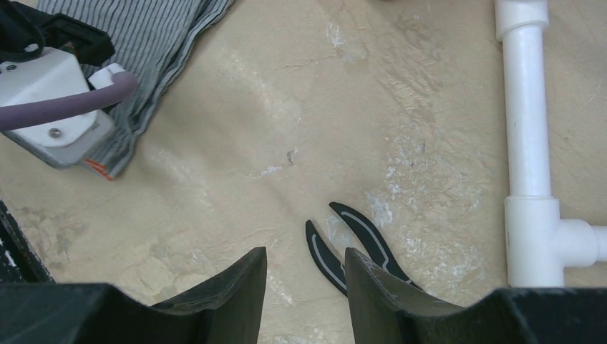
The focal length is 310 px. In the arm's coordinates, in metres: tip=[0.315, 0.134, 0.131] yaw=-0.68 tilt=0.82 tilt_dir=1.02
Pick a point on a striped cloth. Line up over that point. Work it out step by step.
Striped cloth: pixel (152, 28)
Where the gripper would land: (323, 229)
Gap right in the picture: about -0.165 m
Gap up in the picture: about 0.193 m
Picture right, in the arm's axes = (cos(yaw), sin(yaw)) = (cos(-0.68), sin(-0.68)) = (0.778, -0.629)
Picture up, in the arm's axes = (-sin(yaw), cos(yaw)) = (0.629, 0.778)
Move = gap right * picture right + gap up * picture up = -0.165 * (0.778, -0.629) + 0.193 * (0.629, 0.778) = (-0.007, 0.254) m
New position = tip + move = (0.315, 0.134) + (-0.007, 0.254) = (0.308, 0.388) m
Length of the move = sqrt((-0.007)^2 + 0.254^2) = 0.254 m
Lined up already (within 0.02 m)? 0.254 >= 0.02, so no
